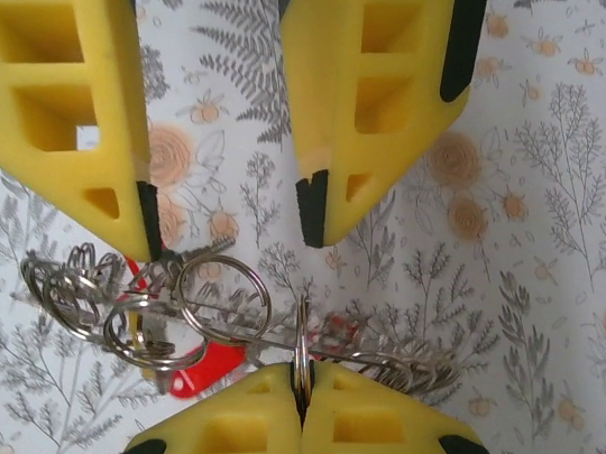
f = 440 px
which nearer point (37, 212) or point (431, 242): point (37, 212)
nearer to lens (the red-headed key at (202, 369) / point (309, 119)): point (309, 119)
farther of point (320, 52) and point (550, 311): point (550, 311)
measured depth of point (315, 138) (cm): 9
